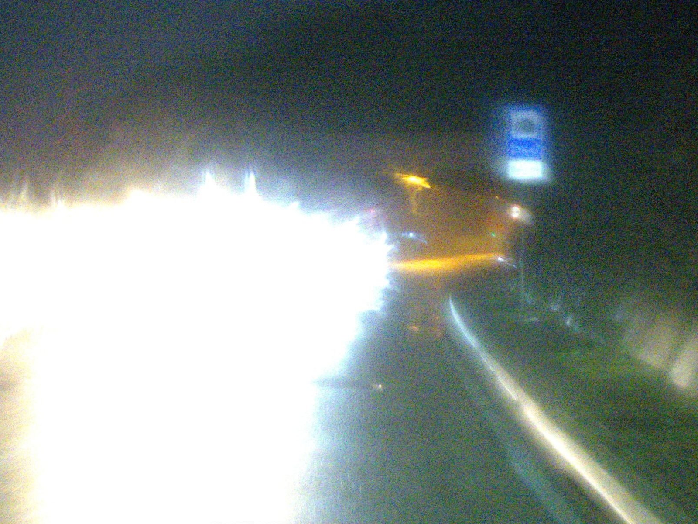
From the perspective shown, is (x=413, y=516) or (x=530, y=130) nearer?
(x=413, y=516)

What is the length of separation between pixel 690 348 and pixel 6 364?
24.6 feet

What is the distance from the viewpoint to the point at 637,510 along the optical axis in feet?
26.9

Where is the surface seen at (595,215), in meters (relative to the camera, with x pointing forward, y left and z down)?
(25.49, -4.20, -0.78)

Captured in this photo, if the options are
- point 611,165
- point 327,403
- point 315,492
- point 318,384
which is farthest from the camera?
point 611,165

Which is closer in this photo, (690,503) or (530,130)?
(690,503)

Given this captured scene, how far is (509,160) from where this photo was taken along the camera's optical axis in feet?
84.4

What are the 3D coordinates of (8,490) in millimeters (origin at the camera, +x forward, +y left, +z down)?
(8891, 2030, 1350)

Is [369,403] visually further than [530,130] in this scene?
No

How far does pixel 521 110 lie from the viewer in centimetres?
2558

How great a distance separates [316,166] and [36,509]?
70337 mm

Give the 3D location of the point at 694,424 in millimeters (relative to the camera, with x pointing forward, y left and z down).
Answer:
(11110, -2558, 1194)

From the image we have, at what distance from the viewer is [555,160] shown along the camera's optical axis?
83.7 feet

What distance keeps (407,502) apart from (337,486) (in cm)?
59

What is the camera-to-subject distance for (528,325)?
2569cm

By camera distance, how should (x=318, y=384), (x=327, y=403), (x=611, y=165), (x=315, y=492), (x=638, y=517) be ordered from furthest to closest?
(x=611, y=165) → (x=318, y=384) → (x=327, y=403) → (x=315, y=492) → (x=638, y=517)

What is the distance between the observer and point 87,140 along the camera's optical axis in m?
71.9

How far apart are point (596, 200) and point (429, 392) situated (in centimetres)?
1127

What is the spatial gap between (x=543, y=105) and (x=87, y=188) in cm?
4953

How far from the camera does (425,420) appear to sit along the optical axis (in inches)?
490

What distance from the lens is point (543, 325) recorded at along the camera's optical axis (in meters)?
25.6

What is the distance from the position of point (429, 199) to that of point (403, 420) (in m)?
13.6

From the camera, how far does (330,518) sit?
8.10m
